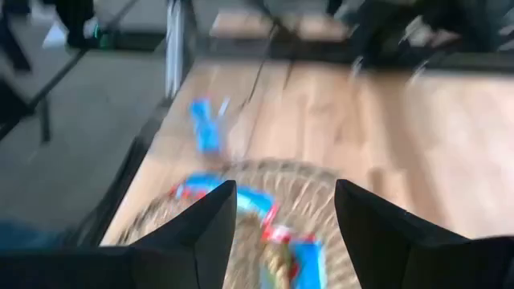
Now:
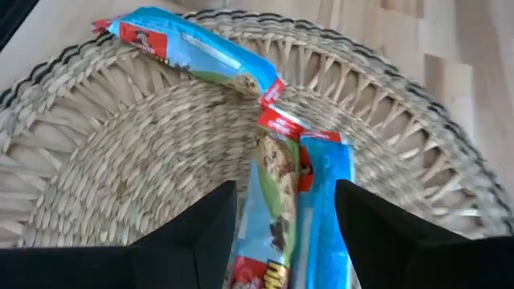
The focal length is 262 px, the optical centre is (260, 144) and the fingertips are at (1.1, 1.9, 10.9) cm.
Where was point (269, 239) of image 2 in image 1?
out of view
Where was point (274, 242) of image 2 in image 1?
out of view
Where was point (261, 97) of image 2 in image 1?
[262, 221]
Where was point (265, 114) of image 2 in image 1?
[266, 231]
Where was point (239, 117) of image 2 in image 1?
[251, 233]
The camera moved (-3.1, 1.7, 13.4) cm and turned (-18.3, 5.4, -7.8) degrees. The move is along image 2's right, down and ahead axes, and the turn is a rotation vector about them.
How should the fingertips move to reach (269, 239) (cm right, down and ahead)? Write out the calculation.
Same point in image 1: out of view, so can't triangulate
Estimated depth ~ 14.0 cm
Right of the camera = (x - centre x) * depth / focal length = (269 - 260) * 14.0 / 262 = 0.5 cm
Down from the camera = (y - centre y) * depth / focal length = (239 - 144) * 14.0 / 262 = 5.1 cm
From the fingertips = (right, down, depth) - fingertips = (0.5, 5.1, 14.0) - (1.1, 1.9, 10.9) = (-0.6, 3.2, 3.1) cm
Between the fingers? no
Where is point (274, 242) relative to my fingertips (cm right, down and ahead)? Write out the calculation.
Same point in image 1: out of view, so can't triangulate
Estimated depth ~ 13.9 cm
Right of the camera = (x - centre x) * depth / focal length = (274 - 260) * 13.9 / 262 = 0.7 cm
Down from the camera = (y - centre y) * depth / focal length = (242 - 144) * 13.9 / 262 = 5.2 cm
From the fingertips = (right, down, depth) - fingertips = (0.7, 5.2, 13.9) - (1.1, 1.9, 10.9) = (-0.4, 3.3, 3.0) cm
Between the fingers? no
